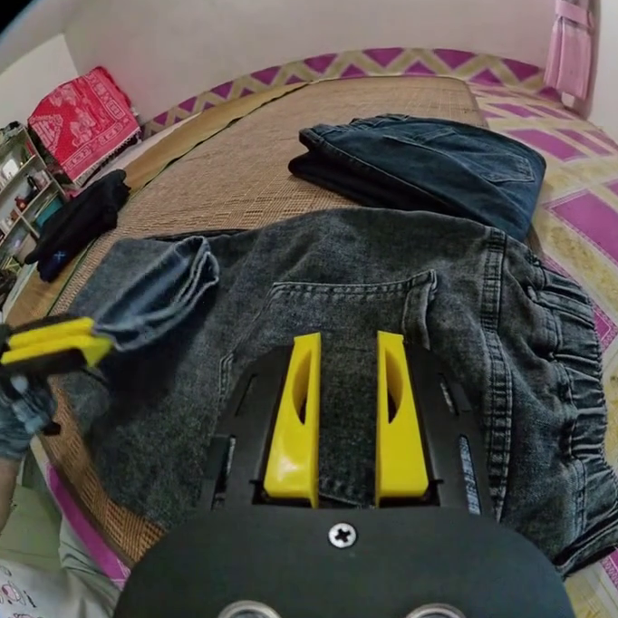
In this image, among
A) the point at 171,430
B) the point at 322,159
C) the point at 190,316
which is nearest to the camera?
the point at 171,430

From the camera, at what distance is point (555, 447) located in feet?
0.250

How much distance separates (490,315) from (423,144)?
269mm

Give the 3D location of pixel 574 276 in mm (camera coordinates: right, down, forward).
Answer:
(258, -42, 165)

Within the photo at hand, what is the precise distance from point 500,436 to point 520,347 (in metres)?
0.056

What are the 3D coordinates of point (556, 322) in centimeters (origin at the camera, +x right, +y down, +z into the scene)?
(15.4, 0.4, 11.2)

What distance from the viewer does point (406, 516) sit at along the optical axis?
0.042 m

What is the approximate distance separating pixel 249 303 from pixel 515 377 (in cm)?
20.0

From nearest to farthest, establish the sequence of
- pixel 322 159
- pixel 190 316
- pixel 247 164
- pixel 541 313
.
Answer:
pixel 541 313, pixel 190 316, pixel 322 159, pixel 247 164

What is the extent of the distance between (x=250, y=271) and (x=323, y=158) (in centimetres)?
20.3

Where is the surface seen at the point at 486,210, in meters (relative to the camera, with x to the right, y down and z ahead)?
(0.154, -0.094, 0.187)

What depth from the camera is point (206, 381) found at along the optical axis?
0.188 metres

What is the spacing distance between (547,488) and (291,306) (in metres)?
0.198

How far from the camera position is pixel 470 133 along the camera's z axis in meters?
0.289

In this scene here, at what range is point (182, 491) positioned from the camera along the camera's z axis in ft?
0.468

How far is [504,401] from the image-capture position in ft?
0.319

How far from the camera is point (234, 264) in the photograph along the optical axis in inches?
10.38

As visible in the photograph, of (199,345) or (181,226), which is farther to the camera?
(181,226)

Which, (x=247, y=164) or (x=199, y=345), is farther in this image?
(x=247, y=164)

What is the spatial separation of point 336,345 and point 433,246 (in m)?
0.109

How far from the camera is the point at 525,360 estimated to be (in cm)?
10.9

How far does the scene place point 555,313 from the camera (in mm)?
116

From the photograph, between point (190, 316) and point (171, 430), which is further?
point (190, 316)
